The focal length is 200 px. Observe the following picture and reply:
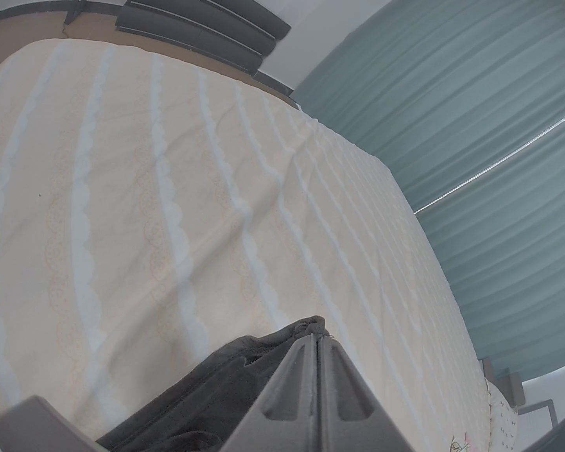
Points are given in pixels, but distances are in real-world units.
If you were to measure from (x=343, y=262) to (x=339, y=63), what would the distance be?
2156mm

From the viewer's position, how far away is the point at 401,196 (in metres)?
0.949

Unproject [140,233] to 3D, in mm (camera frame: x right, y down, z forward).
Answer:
(-115, 5, 150)

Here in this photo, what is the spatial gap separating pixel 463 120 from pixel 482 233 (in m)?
0.808

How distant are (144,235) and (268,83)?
2365 millimetres

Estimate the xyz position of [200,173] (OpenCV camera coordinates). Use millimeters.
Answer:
(-92, -59, 221)

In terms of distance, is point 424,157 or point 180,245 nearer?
point 180,245

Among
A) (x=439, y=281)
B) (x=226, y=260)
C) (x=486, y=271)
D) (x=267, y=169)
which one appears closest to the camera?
(x=226, y=260)

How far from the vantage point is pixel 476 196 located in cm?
96.6

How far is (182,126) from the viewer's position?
23.5cm

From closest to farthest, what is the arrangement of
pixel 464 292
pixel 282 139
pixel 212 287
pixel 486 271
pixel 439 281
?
pixel 212 287 → pixel 282 139 → pixel 439 281 → pixel 486 271 → pixel 464 292

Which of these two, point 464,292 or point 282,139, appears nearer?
point 282,139

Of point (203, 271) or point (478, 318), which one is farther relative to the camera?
point (478, 318)

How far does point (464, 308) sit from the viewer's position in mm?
1030

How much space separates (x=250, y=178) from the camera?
26.9 cm

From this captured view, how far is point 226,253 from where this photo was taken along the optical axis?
0.190 metres

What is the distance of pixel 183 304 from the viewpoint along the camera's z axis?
0.470ft

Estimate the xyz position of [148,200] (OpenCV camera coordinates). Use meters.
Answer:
(-0.120, -0.023, 0.167)

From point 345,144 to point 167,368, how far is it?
756 millimetres

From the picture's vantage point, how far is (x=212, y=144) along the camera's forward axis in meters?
0.258

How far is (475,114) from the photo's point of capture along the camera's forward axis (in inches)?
35.81

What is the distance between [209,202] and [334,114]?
196.2 cm

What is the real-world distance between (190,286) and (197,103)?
26.6 cm
